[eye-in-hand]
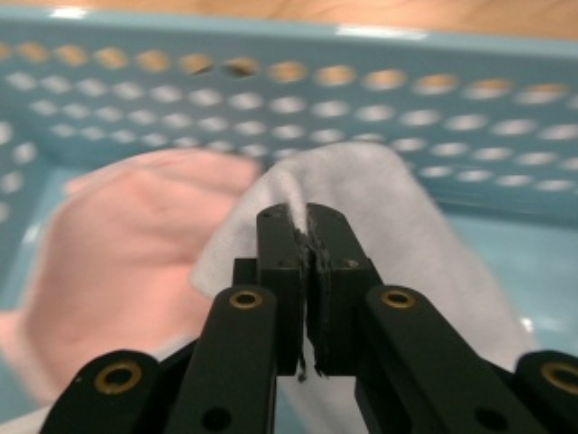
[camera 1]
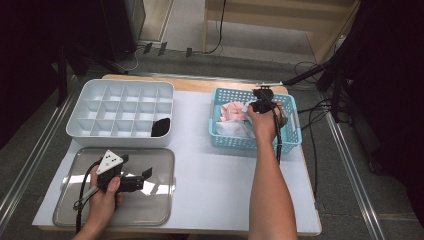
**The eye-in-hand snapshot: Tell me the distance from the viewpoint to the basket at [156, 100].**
5.7 in

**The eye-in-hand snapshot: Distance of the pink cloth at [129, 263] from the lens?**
6.0 in

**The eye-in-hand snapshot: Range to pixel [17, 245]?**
6.7 in

